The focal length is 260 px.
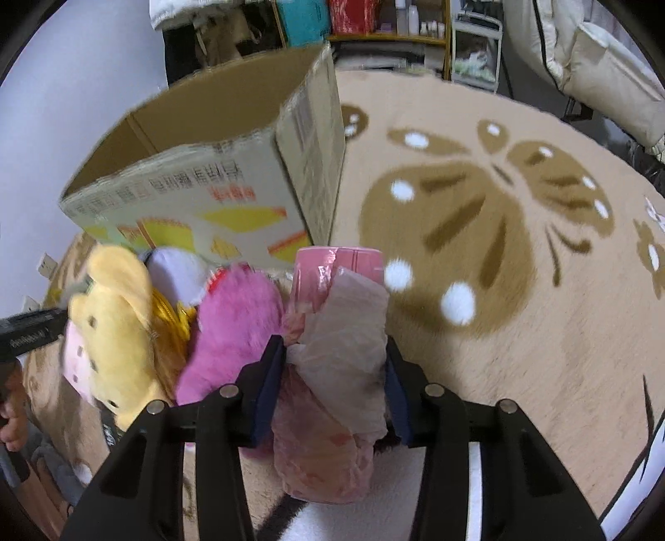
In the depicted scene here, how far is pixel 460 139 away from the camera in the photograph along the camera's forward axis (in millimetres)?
230

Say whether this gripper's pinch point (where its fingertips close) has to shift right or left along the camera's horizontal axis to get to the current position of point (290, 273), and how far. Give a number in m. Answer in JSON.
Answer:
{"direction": "left", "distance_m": 0.030}

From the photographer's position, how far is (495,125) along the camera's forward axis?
243 mm

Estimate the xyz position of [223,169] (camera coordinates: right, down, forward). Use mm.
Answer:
(-46, -45, 95)

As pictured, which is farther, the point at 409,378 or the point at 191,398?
the point at 191,398

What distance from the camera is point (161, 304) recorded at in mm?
121

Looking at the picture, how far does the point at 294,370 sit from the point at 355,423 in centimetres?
3.5

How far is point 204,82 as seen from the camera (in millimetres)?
168

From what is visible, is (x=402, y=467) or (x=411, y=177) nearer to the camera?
(x=402, y=467)

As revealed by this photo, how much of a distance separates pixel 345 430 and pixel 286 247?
10.6cm

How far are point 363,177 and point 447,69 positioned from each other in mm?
969

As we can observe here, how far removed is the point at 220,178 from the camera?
0.100m

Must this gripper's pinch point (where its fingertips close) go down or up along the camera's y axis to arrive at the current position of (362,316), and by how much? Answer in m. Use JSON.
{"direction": "up", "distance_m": 0.020}

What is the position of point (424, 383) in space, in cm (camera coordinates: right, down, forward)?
(3.2, 3.7, 7.8)

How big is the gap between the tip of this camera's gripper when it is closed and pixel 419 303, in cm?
6.5

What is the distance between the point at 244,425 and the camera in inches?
2.40

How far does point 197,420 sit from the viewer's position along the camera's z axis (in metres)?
0.056

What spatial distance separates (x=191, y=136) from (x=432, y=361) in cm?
31.8

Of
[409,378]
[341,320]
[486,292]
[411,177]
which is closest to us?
[409,378]

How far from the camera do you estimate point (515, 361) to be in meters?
0.126

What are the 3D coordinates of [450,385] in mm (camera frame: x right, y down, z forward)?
(70, 64, 129)

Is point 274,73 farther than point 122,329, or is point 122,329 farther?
point 274,73

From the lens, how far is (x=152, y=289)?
116 mm

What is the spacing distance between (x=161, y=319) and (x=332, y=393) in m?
0.097

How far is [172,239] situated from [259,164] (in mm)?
115

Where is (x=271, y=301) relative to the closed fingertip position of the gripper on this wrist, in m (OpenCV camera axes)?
(-0.034, -0.023, 0.007)

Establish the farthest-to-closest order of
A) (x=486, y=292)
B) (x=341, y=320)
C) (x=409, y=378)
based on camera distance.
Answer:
(x=486, y=292) → (x=341, y=320) → (x=409, y=378)
